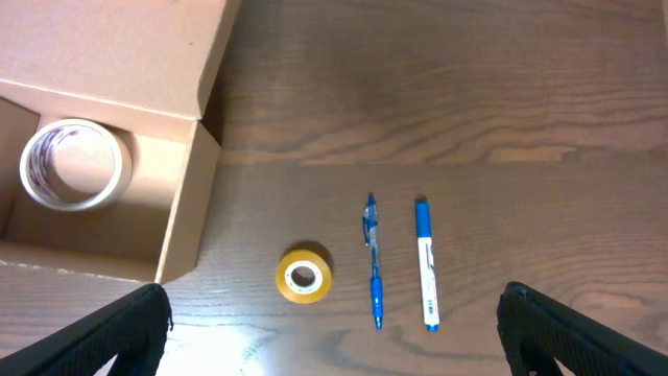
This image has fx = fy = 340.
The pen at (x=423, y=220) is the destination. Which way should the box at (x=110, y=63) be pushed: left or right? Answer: Right
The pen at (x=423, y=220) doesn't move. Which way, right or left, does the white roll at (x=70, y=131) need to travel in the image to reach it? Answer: Right
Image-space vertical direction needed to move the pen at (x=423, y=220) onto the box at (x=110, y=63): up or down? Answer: Up
